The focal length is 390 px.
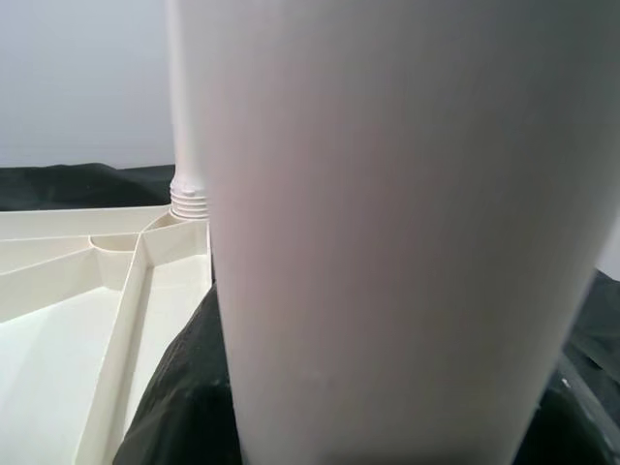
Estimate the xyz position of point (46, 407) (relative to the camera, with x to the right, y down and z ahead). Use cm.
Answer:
(-12.8, 8.8, 18.9)

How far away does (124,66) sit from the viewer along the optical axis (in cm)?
44.7

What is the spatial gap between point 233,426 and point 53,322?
0.243 meters

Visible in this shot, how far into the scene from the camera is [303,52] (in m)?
0.040

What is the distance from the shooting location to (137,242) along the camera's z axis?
29.5 cm

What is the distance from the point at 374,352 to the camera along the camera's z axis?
5.2cm

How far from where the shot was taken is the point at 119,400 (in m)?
0.200

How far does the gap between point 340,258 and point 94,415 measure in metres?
0.181

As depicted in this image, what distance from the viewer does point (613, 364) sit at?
0.222 meters

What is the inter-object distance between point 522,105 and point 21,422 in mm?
233

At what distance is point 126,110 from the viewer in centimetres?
46.1

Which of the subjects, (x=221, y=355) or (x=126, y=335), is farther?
(x=126, y=335)

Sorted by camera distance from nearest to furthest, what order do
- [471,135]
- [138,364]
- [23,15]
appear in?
[471,135] → [138,364] → [23,15]

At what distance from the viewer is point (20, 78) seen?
1.430 feet

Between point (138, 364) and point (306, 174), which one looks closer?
point (306, 174)

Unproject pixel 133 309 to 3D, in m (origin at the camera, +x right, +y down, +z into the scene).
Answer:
(-0.115, 0.054, 0.255)

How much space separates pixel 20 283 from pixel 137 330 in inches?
3.28

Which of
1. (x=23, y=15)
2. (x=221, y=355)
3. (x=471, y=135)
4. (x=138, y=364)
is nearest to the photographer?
(x=471, y=135)

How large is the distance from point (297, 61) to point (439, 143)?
1.7 centimetres

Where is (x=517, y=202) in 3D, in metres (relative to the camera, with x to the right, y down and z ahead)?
(0.023, -0.003, 0.044)

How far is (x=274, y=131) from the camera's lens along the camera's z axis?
0.145 ft

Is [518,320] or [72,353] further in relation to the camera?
[72,353]
